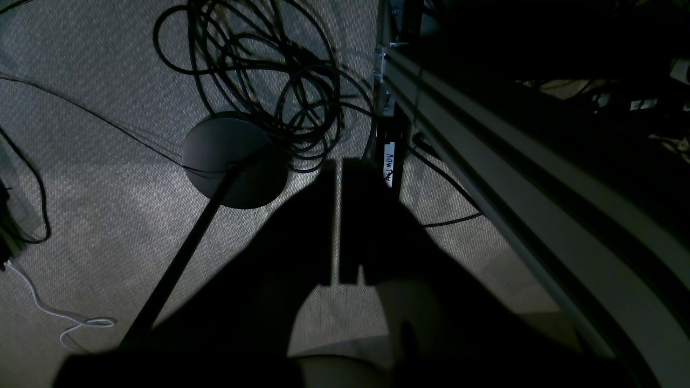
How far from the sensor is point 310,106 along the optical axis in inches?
30.04

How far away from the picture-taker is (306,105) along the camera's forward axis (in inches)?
29.96

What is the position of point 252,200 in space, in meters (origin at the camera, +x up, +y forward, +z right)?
(-0.009, 0.869, -0.293)

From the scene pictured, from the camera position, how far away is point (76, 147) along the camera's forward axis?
77.1 cm

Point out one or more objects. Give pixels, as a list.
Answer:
- metal frame rail [511,183]

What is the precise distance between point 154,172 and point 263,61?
439 millimetres

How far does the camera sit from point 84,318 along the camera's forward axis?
1.13 meters

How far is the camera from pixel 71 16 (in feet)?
2.05

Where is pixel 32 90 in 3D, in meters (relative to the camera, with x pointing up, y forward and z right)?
(0.259, 0.692, -0.772)

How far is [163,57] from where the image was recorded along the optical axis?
0.68 m

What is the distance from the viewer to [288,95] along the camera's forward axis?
2.441 ft

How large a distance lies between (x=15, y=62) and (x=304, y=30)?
679 millimetres

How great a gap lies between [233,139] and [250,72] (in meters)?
0.18

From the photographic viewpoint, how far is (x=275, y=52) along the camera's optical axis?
0.69 metres

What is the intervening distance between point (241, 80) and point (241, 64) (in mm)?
35
